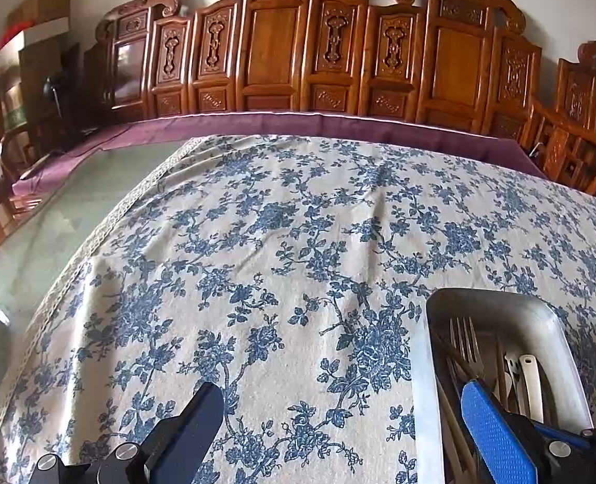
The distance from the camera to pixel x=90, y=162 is 0.63 m.
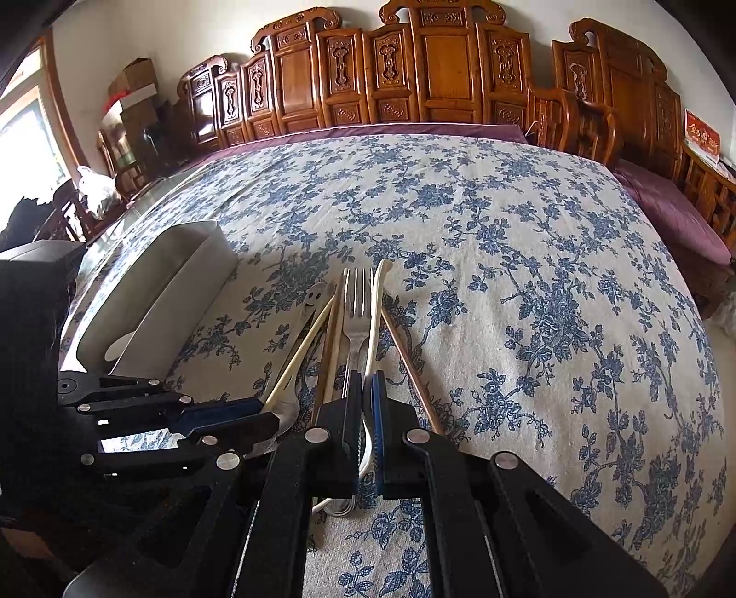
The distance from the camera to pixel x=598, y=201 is 0.29 m.
